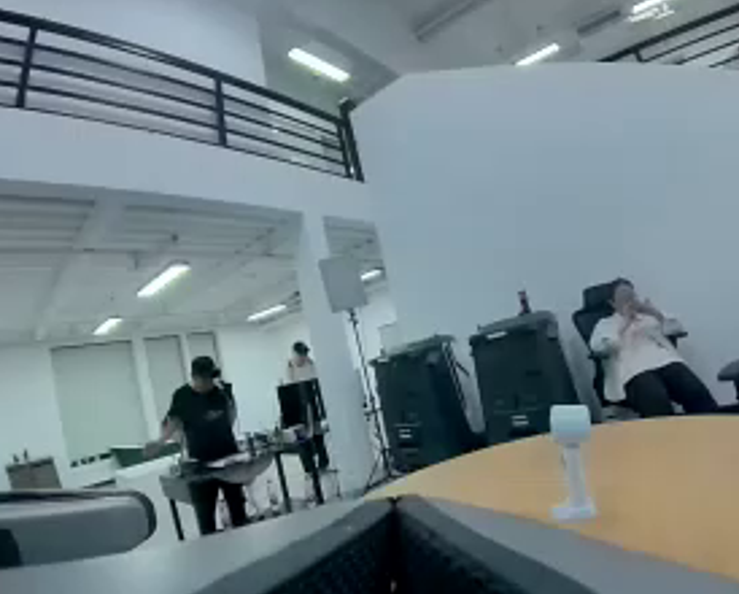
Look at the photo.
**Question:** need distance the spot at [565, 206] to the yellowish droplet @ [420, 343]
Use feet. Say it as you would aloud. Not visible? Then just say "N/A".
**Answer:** N/A

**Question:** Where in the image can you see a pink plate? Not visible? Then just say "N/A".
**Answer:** N/A

